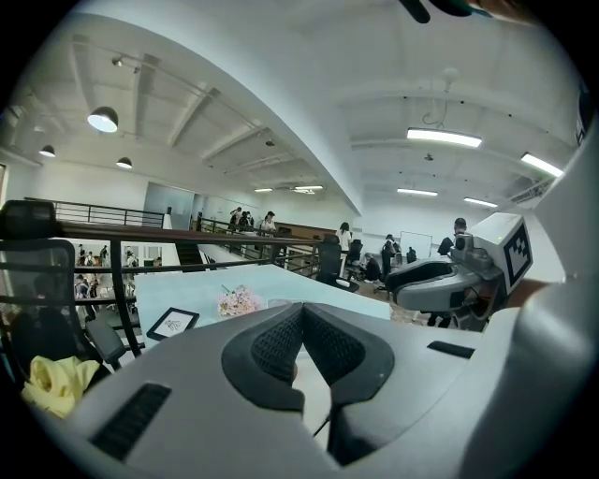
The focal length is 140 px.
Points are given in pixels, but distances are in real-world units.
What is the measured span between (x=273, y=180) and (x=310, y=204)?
6.520 feet

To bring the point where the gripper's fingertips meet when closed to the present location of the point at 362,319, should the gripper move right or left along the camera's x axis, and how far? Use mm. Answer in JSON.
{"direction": "right", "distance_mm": 29}

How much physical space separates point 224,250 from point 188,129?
3.91 m

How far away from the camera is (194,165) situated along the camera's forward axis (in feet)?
14.80

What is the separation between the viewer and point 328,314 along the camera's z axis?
8.5cm

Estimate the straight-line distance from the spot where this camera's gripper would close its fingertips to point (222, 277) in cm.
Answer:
82.5

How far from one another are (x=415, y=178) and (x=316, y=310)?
18.655ft

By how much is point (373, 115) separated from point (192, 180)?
6.25 m

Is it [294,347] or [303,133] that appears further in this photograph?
[303,133]

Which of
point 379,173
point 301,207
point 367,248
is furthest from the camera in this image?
point 301,207

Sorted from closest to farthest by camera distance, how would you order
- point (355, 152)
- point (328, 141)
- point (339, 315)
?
1. point (339, 315)
2. point (328, 141)
3. point (355, 152)

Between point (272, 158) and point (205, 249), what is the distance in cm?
389.1

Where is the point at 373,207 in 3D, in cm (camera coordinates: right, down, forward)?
(294.7, -115.6, 518.6)

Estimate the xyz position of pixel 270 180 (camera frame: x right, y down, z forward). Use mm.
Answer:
(-1338, -2557, 6108)

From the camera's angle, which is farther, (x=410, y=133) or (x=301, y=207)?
(x=301, y=207)

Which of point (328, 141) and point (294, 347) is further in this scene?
point (328, 141)

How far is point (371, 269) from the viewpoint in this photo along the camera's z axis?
3687mm

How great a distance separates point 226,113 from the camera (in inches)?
102.02

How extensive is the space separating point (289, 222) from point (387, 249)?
4132 millimetres

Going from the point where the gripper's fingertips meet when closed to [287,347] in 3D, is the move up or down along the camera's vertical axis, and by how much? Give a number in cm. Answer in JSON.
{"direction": "down", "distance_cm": 2.1}

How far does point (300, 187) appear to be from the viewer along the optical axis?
571.4cm

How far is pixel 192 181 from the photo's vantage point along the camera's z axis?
4.62 metres

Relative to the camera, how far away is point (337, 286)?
1974mm

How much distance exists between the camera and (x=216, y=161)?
485.1 centimetres

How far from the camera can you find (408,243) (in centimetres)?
434.3

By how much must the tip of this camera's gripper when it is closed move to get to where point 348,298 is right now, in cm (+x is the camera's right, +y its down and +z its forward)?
(29.9, 33.9, 70.7)

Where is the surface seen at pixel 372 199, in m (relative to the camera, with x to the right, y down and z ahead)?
(2.912, -1.474, 5.244)
